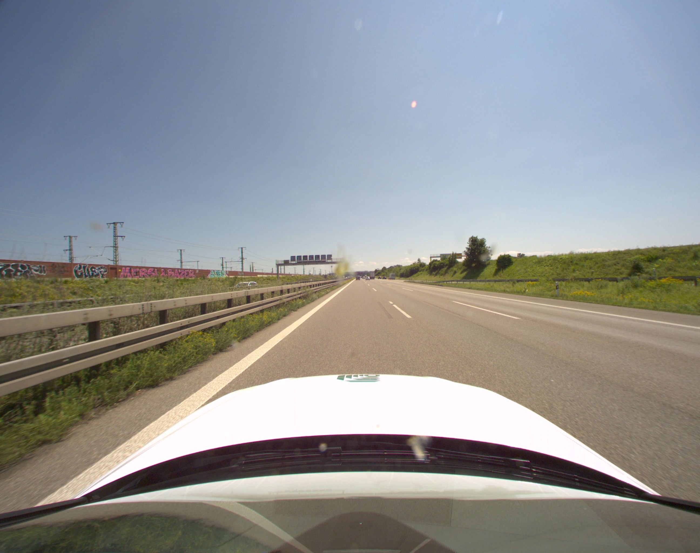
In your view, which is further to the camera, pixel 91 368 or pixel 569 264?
pixel 569 264

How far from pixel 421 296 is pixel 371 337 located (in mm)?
13658

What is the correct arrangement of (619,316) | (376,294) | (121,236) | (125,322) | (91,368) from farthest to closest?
(121,236) > (376,294) > (619,316) > (125,322) > (91,368)

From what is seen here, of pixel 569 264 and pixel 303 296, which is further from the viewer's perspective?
pixel 569 264

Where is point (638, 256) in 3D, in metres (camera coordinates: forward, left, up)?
(28.45, -30.75, 1.99)

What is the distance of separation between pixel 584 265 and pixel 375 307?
38.0 metres

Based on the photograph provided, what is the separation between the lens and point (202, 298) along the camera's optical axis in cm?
609

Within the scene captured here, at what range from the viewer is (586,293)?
15822 mm

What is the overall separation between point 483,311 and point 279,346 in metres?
8.73

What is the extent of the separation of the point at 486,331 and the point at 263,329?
6237 millimetres

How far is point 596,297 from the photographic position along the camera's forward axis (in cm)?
1413

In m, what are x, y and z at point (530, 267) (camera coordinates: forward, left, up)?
(45.88, -30.71, 1.27)

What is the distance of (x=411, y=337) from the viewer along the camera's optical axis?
6.43 metres

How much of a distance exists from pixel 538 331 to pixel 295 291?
12267mm

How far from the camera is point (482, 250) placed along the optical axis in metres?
61.4

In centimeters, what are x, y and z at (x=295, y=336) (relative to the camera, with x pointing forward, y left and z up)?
(670, 153, -156)

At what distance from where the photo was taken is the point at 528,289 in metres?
20.7

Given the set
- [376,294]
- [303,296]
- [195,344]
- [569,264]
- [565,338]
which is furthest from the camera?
[569,264]

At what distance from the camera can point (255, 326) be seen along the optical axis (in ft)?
23.9

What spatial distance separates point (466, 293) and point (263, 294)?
1746 centimetres

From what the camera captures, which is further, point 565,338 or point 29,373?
point 565,338

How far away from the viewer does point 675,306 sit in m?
10.7

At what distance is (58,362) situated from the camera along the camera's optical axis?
9.97ft
